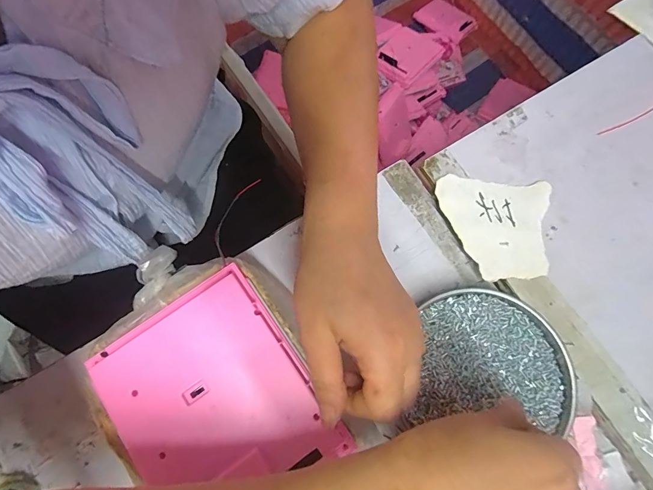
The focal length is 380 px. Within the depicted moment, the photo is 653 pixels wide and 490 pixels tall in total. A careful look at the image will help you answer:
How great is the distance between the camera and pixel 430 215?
1.152 ft

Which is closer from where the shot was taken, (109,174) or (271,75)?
(109,174)

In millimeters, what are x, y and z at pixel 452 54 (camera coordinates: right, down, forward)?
(358, -544, 1118)

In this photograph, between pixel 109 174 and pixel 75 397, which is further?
pixel 75 397

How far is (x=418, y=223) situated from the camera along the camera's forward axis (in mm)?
349

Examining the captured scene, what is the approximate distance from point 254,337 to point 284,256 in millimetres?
94

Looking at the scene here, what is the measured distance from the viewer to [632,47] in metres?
0.394

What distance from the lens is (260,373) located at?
0.254 metres

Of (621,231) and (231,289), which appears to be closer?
(231,289)

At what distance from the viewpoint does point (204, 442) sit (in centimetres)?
23.8

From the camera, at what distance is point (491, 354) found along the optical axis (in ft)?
1.020

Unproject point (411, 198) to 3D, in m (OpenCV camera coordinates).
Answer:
(0.076, -0.042, 0.353)

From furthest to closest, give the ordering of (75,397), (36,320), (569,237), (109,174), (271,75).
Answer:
1. (271,75)
2. (36,320)
3. (569,237)
4. (75,397)
5. (109,174)

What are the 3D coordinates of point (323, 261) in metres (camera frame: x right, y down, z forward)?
(-0.002, 0.010, 0.226)

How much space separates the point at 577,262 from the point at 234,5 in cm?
33.5

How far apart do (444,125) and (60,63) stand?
947 mm

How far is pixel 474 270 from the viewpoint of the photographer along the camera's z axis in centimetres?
34.0

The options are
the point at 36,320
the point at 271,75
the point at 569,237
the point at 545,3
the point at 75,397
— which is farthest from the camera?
the point at 545,3

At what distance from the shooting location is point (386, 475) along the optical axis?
6.93 inches

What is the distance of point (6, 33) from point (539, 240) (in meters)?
0.382

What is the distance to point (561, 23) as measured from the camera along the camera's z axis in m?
0.981

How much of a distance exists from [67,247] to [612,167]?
1.494 feet
